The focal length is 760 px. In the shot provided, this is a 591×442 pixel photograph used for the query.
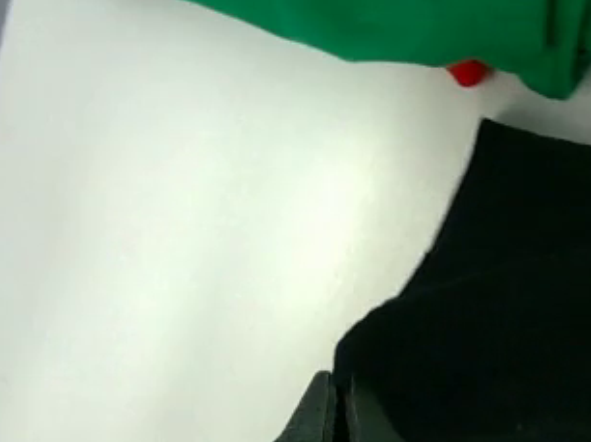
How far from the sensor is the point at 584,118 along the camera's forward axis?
27.8 cm

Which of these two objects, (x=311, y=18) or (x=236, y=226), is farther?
(x=236, y=226)

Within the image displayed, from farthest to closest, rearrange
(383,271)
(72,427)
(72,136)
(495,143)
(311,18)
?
(72,427) → (72,136) → (383,271) → (495,143) → (311,18)

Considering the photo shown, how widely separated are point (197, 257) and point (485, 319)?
0.138 m

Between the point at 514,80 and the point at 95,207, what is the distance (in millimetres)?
209

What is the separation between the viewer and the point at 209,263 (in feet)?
1.181

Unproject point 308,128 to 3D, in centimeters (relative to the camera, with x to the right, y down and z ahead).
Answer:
(0.6, -3.8, 32.6)

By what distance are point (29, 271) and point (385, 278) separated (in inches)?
7.73

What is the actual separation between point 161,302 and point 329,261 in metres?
0.094

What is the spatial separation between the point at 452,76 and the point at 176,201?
141mm

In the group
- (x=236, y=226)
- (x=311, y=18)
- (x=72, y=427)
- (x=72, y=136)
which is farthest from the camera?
(x=72, y=427)

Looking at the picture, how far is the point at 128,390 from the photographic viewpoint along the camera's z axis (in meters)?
0.396

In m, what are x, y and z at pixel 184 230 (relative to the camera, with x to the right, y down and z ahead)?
(-0.051, 0.005, 0.362)

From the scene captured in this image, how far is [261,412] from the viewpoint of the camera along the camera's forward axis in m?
0.364

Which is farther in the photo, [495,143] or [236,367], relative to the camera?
[236,367]

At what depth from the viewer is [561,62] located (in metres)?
0.248

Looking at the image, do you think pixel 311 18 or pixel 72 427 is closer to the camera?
pixel 311 18

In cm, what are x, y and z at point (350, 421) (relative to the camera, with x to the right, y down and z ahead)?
(0.9, 3.2, 11.8)

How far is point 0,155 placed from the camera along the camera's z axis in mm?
400

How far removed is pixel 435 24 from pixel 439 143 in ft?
0.252

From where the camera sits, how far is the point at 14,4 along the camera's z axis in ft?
1.239

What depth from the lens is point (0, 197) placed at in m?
0.406

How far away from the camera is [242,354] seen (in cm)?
36.2
